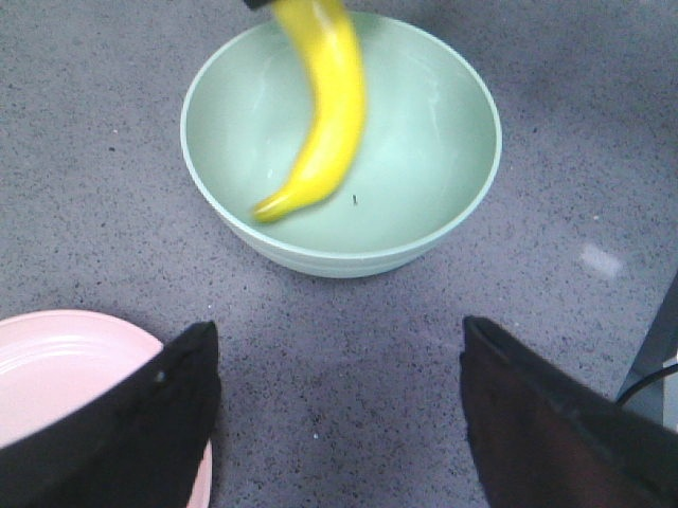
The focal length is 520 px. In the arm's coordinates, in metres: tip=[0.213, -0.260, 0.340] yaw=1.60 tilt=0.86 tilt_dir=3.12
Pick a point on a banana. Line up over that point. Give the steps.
Banana: pixel (328, 106)
Going straight down, the gripper lands at: (303, 468)
Error right in the picture ≈ 0.003 m
Error up in the picture ≈ 0.214 m
Picture right, in the arm's axes = (cos(yaw), sin(yaw)) = (cos(1.60), sin(1.60)) = (-0.029, 1.000)
Picture up, in the arm's axes = (-sin(yaw), cos(yaw)) = (-1.000, -0.029)
Move = error right × picture right + error up × picture up = 0.003 × (-0.029, 1.000) + 0.214 × (-1.000, -0.029) = (-0.214, -0.003) m
Goal = tip + move = (0.213, -0.260) + (-0.214, -0.003) = (-0.001, -0.263) m
Length of the move = √((-0.214)² + (-0.003)²) = 0.214 m
Lined up already (within 0.02 m)? 0.214 ≥ 0.02, so no
